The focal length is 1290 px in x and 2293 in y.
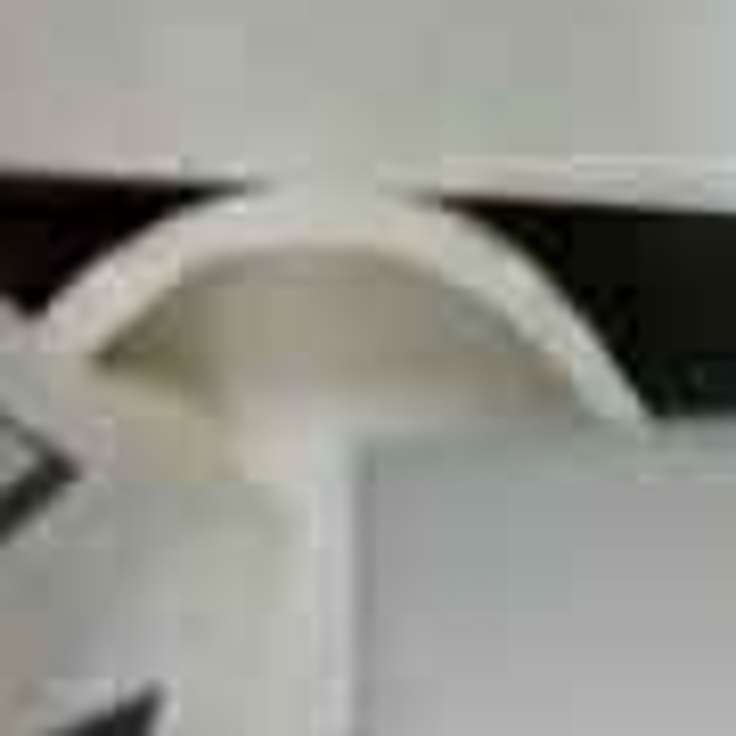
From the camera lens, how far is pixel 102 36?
0.437ft

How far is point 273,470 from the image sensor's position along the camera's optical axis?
154 millimetres

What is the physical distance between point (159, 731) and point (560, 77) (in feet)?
0.173

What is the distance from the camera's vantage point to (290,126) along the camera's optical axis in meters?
0.132

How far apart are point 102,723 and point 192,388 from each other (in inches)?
1.97

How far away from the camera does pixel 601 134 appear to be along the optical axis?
13.0 centimetres

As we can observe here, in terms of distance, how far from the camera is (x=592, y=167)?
0.130 m

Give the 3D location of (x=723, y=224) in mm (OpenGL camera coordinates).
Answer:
(45, 10, -159)

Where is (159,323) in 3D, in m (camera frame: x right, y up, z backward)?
(-0.023, 0.003, -0.153)

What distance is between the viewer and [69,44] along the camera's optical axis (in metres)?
0.133

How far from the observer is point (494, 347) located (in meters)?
0.148

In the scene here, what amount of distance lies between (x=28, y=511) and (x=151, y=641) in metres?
0.012

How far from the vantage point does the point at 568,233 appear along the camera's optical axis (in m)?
0.160

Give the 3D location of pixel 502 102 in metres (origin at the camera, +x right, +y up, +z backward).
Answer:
(0.013, 0.015, -0.130)

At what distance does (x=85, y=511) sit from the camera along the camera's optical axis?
105 millimetres
